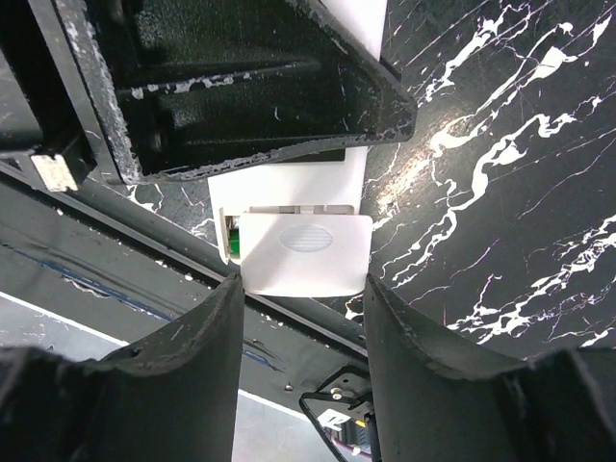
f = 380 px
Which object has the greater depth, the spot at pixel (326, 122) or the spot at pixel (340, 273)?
The spot at pixel (340, 273).
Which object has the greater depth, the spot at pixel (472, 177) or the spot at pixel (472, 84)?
The spot at pixel (472, 177).
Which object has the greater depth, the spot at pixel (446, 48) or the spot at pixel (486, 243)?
The spot at pixel (486, 243).
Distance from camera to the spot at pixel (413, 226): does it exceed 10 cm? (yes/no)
Yes.
